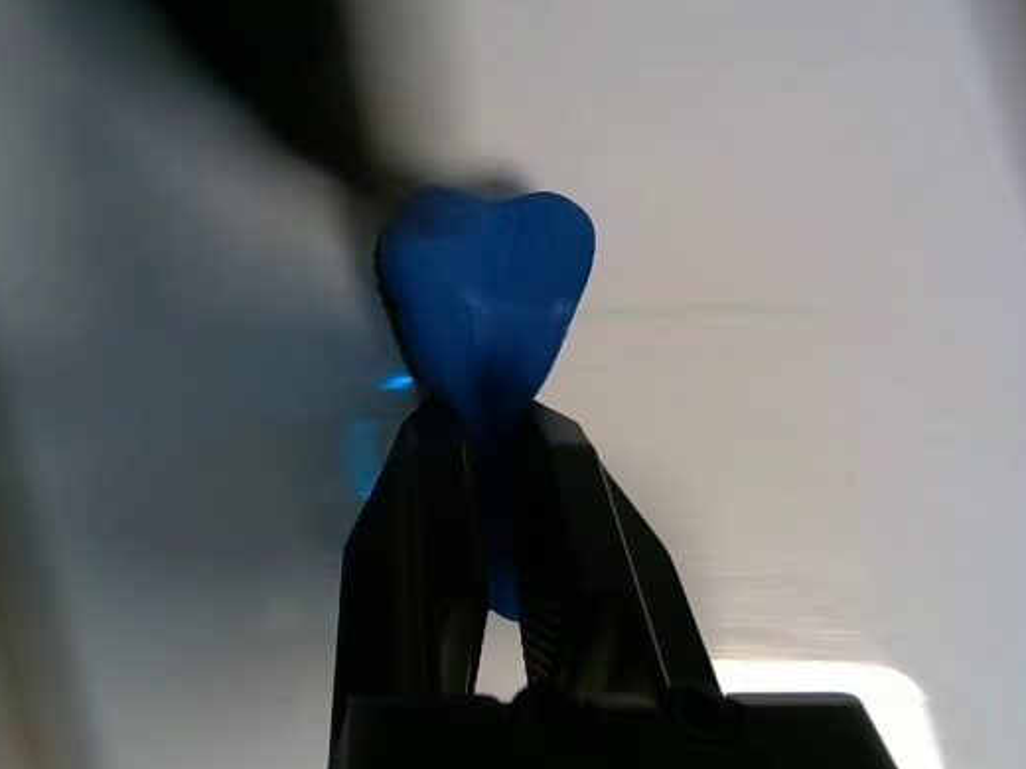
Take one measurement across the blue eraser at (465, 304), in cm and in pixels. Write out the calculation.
Physical size ≈ 3.4 cm
Endpoints: (377, 265), (559, 346)
Size in pixels = √((559 - 377)² + (346 - 265)²) = 199 px
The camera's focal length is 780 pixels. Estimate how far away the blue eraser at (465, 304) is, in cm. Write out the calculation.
Distance from the camera = focal length × physical size / size in pixels = 780 × 3.4 / 199 = 13.3 cm
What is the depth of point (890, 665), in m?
0.17
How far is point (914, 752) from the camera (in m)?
0.18
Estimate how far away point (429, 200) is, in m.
0.14
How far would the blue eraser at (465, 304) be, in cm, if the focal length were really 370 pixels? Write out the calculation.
Distance from the camera = focal length × physical size / size in pixels = 370 × 3.4 / 199 = 6.3 cm
